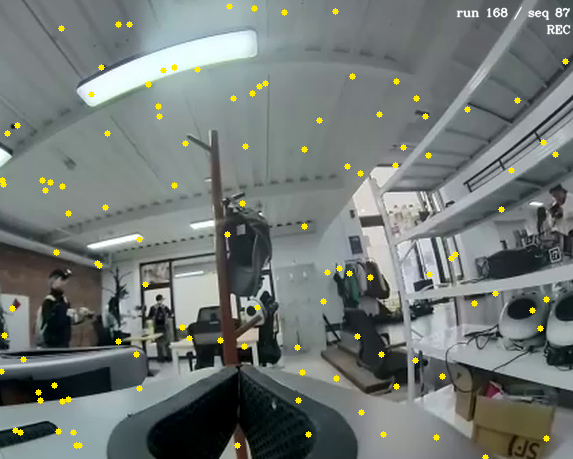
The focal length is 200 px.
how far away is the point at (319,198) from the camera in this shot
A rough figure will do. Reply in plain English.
Maybe 3.8 m.
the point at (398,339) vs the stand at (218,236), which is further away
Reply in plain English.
The point at (398,339) is more distant.
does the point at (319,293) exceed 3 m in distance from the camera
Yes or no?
yes
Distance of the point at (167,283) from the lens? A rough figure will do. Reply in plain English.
It's 3.9 m away.
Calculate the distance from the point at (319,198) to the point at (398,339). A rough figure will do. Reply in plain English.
I get 3.0 m.
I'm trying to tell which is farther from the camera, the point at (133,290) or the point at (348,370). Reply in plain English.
The point at (133,290), by depth.
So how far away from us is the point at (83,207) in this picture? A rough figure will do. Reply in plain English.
2.2 m.
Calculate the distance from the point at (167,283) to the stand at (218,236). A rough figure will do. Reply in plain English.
roughly 4.3 m
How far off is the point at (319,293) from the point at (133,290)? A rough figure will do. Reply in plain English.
The distance is about 4.2 m.
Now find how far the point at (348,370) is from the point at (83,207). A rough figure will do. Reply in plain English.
I get 4.5 m.
